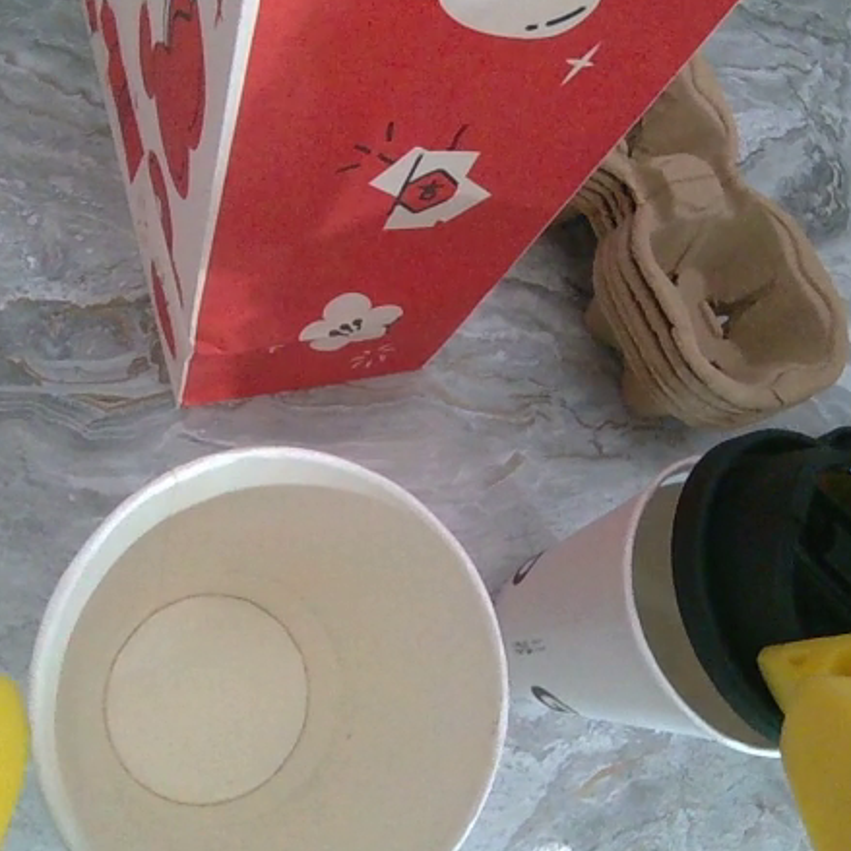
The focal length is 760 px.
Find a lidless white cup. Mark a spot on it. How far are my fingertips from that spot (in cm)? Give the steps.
Where the fingertips would meet: pixel (404, 719), depth ≈ 9.3 cm
Lidless white cup: pixel (270, 689), depth ≈ 23.6 cm
Forward = object depth − fingertip depth = 23.6 − 9.3 = 14.3 cm
Right of the fingertips ≈ -4.0 cm
Down from the fingertips ≈ 4.5 cm
Straight-line distance = √(forward² + right² + down²) = √(14.3² + (-4.0)² + 4.5²) = 15.5 cm
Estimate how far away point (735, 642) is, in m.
0.189
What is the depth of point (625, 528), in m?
0.221
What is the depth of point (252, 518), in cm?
17.7
